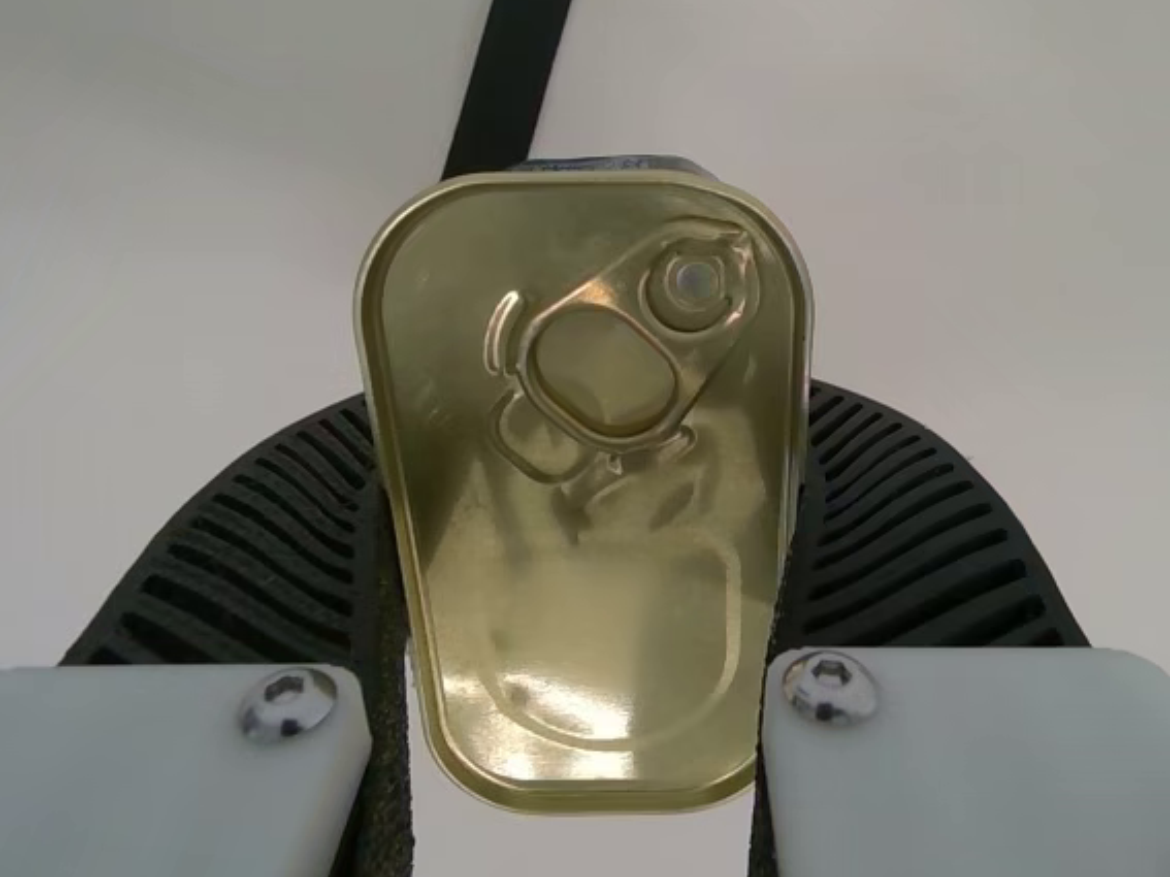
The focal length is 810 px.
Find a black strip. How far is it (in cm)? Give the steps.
Location: (529, 9)
Opposite edges: (485, 29), (555, 49)
Span in the image = sqrt((555 - 485)^2 + (49 - 29)^2) = 73 px
Real span: about 2.3 cm
Depth = focal length * real span / span in the image = 810 * 2.3 / 73 = 25.5 cm
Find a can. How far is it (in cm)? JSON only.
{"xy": [585, 339], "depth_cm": 9.4}
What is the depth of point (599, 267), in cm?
9.2
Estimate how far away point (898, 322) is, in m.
0.285
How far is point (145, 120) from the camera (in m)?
0.242
